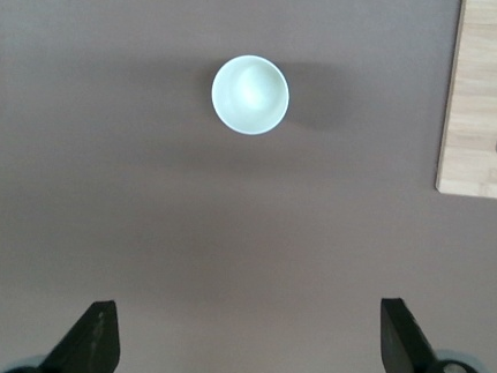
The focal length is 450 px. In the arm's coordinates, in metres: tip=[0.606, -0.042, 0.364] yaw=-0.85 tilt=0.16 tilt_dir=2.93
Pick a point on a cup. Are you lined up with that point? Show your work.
Cup: at (248, 88)
Going straight down, the gripper lands at: (306, 128)
Offset right in the image ≈ -0.062 m
Offset up in the image ≈ 0.049 m
Image right, in the arm's axes = (cos(yaw), sin(yaw)) = (cos(-0.85), sin(-0.85)) = (0.660, -0.751)
Image up, in the arm's axes = (-sin(yaw), cos(yaw)) = (0.751, 0.660)
Move = offset right * image right + offset up * image up = -0.062 * (0.660, -0.751) + 0.049 * (0.751, 0.660) = (-0.004, 0.079) m
New position = tip + move = (0.606, -0.042) + (-0.004, 0.079) = (0.602, 0.037) m
Length of the move = sqrt((-0.004)^2 + 0.079^2) = 0.079 m
Lined up (within 0.02 m)? 0.079 >= 0.02, so no
